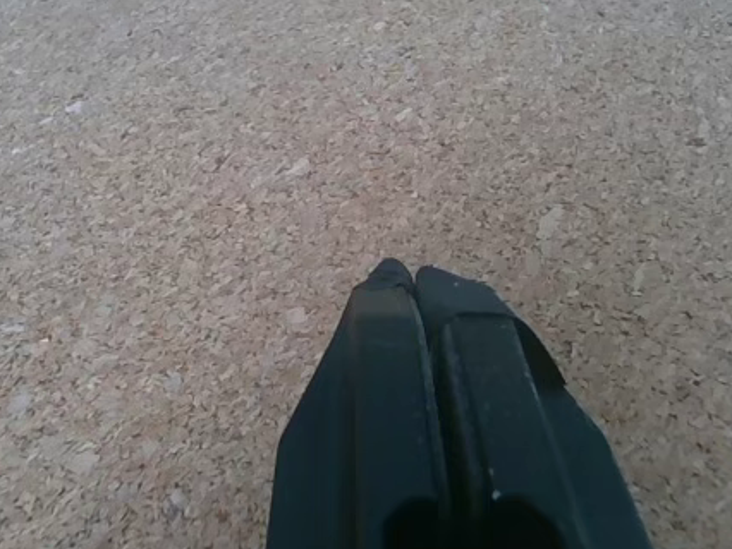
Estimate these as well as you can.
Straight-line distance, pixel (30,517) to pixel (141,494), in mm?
16
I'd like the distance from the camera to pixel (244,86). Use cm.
15.3
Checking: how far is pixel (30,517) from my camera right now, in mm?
94
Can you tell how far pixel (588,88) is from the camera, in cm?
14.0
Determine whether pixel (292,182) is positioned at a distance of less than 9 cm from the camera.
no
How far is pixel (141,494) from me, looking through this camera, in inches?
3.7
